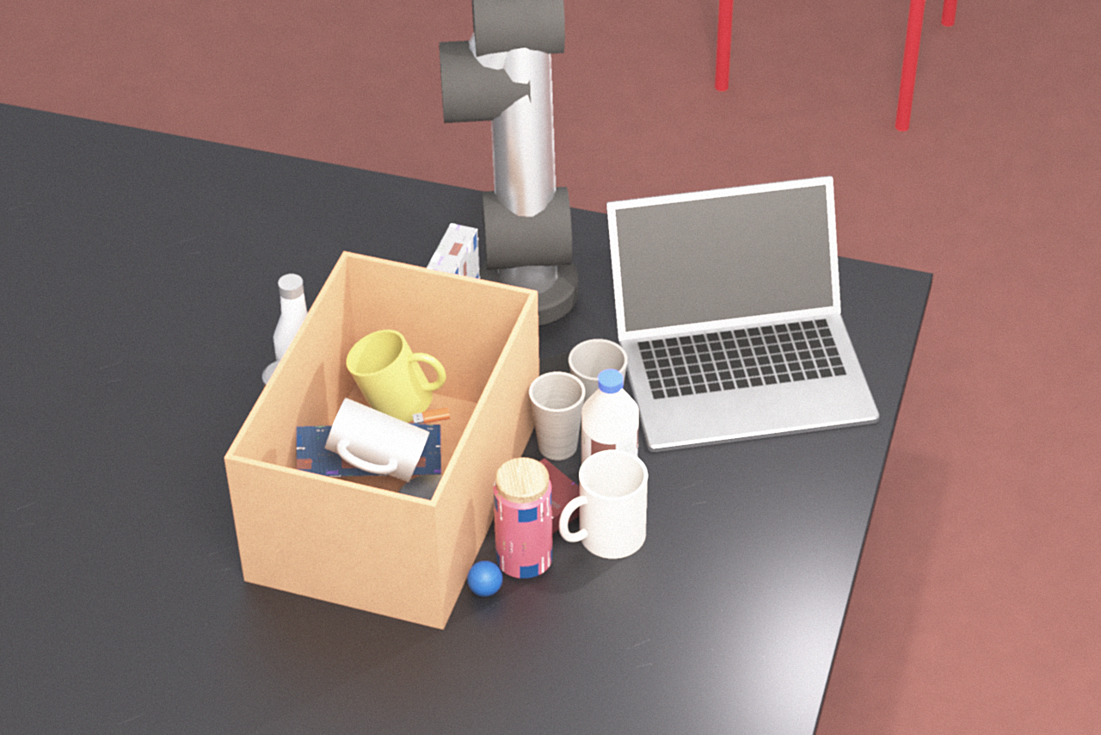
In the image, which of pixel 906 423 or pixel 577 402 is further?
pixel 906 423

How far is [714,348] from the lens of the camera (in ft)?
9.91

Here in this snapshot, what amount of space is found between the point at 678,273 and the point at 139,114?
186.2 centimetres

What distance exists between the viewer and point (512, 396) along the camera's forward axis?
2787 millimetres

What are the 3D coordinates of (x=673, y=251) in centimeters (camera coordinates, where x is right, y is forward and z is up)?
(16.7, 301.7, 15.6)

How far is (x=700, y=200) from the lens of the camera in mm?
3005

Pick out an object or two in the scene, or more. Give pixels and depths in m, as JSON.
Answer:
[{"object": "cup", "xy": [557, 413], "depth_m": 2.820}]

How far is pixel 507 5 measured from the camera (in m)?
2.85

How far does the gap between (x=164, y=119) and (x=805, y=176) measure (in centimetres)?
129.7

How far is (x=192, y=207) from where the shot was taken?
3265 millimetres

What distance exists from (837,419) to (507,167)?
54.8 cm

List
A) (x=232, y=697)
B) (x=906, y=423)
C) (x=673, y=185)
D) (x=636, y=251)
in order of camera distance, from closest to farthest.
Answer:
1. (x=232, y=697)
2. (x=636, y=251)
3. (x=906, y=423)
4. (x=673, y=185)

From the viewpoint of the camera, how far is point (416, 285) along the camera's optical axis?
284.9 centimetres

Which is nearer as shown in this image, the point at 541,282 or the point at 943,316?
the point at 541,282

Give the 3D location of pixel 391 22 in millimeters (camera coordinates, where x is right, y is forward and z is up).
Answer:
(-338, 4759, 734)

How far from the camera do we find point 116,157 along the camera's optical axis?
3.35m

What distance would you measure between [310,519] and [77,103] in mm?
2179

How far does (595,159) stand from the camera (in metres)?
4.42
